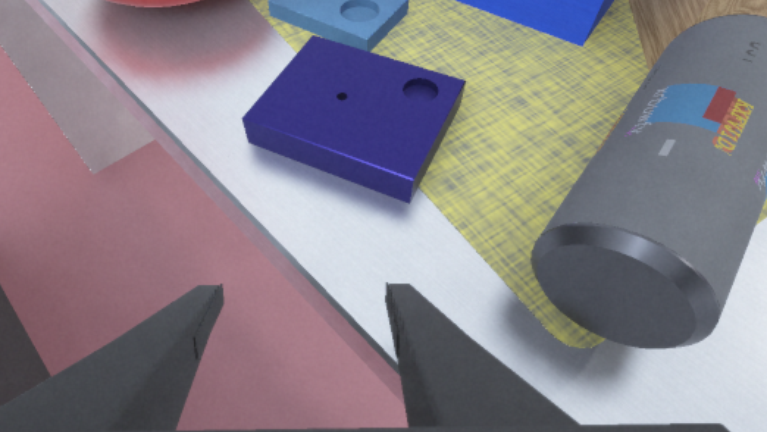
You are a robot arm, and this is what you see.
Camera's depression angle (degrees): 56
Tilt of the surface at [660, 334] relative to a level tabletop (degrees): 90
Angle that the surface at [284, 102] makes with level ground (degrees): 0
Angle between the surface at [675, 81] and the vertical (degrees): 49
